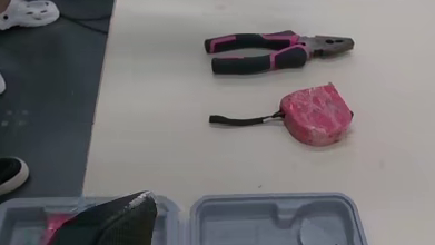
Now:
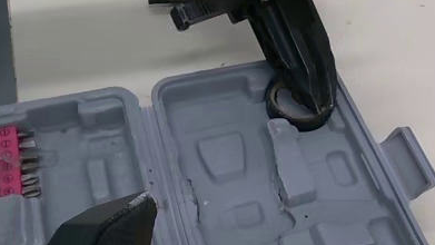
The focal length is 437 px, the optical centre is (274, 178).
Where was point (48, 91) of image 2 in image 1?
[108, 187]
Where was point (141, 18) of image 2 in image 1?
[202, 136]
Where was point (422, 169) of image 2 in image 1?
out of view
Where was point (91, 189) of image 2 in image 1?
out of view
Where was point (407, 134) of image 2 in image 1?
out of view
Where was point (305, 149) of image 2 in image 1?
out of view
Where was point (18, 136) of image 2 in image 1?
hidden
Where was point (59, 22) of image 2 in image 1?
[132, 127]
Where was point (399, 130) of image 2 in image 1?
out of view
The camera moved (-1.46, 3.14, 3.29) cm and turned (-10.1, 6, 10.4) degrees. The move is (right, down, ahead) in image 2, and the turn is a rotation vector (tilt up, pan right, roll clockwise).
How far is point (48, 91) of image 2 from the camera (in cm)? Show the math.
In image 1: (108, 187)
Lens distortion: small
With the camera's turn undone = (108, 187) rotated by (10.1, -6, -10.4) degrees = (50, 144)
Disparity in y = 144 - 91 = 53 px
Pixels from centre = 144 - 178 = -34 px
Depth = (focal length * move down - pixels from centre * move ahead) / disparity = (437 * 3.14 - (-34) * 3.29) / 53 = (1372.18 - (-111.86)) / 53 = 1484.04 / 53 = 28.0 cm
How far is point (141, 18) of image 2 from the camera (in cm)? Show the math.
In image 1: (202, 136)
Lens distortion: small
With the camera's turn undone = (202, 136) rotated by (10.1, -6, -10.4) degrees = (137, 73)
Disparity in y = 73 - 18 = 55 px
Pixels from centre = 73 - 178 = -105 px
Depth = (focal length * move down - pixels from centre * move ahead) / disparity = (437 * 3.14 - (-105) * 3.29) / 55 = (1372.18 - (-345.45)) / 55 = 1717.63 / 55 = 31.2 cm
